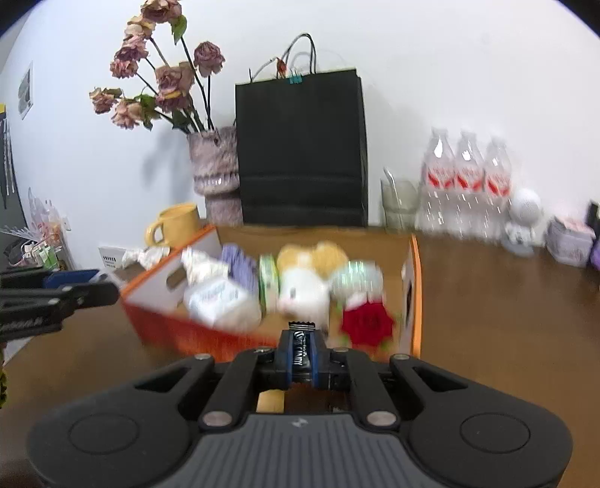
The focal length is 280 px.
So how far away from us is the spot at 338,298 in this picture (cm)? 32.1 centimetres
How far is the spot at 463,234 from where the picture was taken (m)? 0.532 metres
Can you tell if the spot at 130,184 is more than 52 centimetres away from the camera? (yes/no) Yes
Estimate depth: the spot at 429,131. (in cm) 48.1 centimetres
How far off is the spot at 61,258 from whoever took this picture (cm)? 130.5 centimetres
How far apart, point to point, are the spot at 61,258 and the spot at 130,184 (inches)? 41.5 inches
